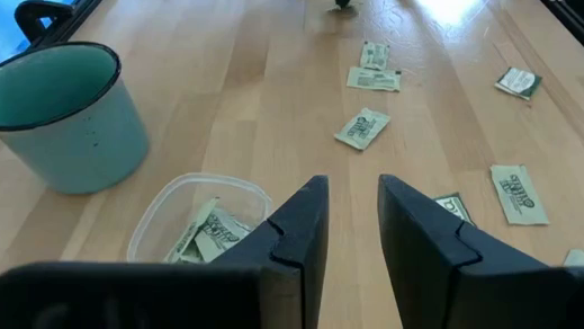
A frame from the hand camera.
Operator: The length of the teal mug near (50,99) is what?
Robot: ~5.2 inches
